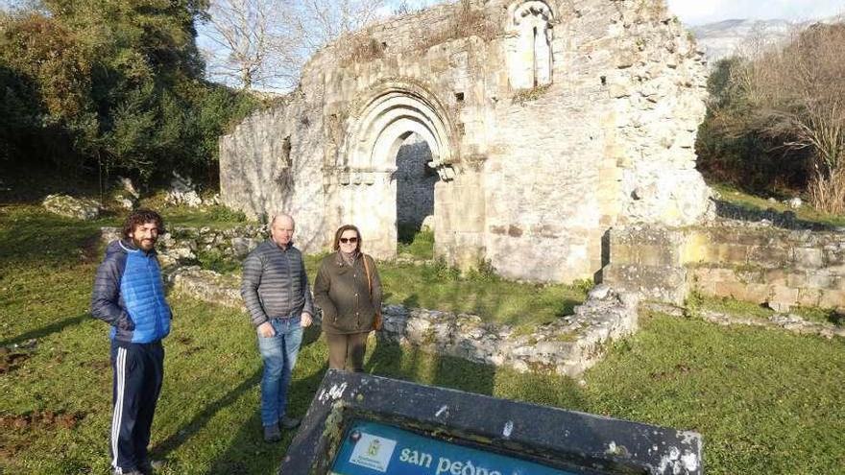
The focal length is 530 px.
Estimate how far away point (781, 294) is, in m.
7.20
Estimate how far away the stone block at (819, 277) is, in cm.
698.8
